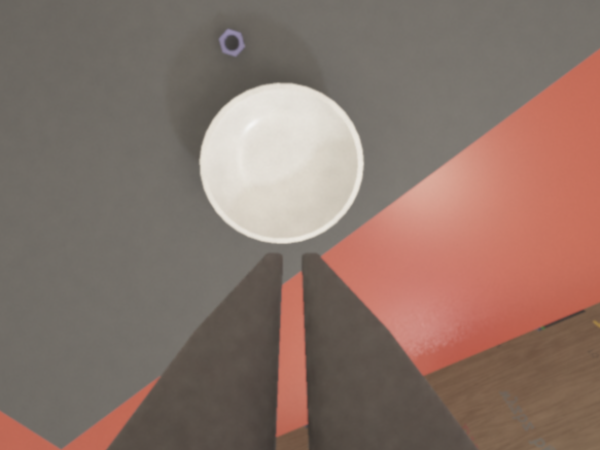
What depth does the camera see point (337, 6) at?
242 mm
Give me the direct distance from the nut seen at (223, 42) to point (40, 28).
104 mm
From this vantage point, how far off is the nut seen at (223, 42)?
238 mm
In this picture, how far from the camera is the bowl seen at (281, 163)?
270 mm
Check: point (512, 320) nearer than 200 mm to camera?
no
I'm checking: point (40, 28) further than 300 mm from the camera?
no
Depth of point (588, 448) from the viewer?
444 mm
